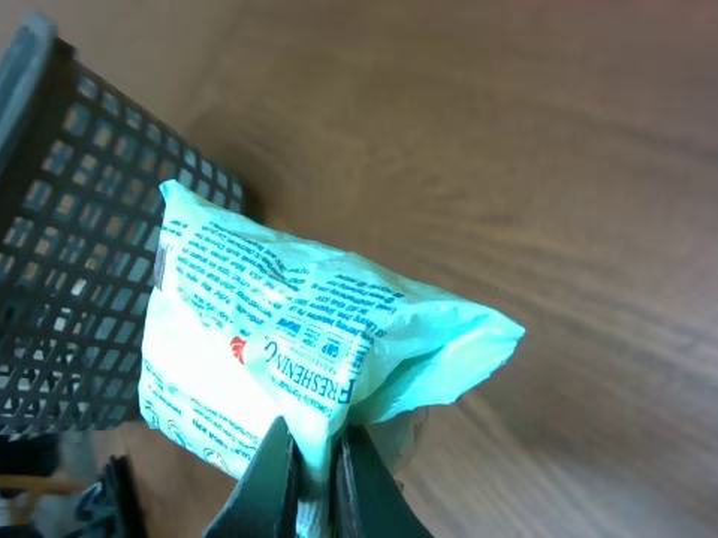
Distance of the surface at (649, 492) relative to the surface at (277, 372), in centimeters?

Looks like 26.8 centimeters.

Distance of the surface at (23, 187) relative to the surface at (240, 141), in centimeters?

Looks like 33.8 centimeters.

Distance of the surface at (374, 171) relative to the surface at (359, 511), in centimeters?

Looks like 43.9 centimeters.

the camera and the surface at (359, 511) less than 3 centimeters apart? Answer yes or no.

no

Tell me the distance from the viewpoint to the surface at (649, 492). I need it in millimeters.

I'd say 271 millimeters.

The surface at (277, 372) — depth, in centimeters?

Close to 8.9 centimeters.

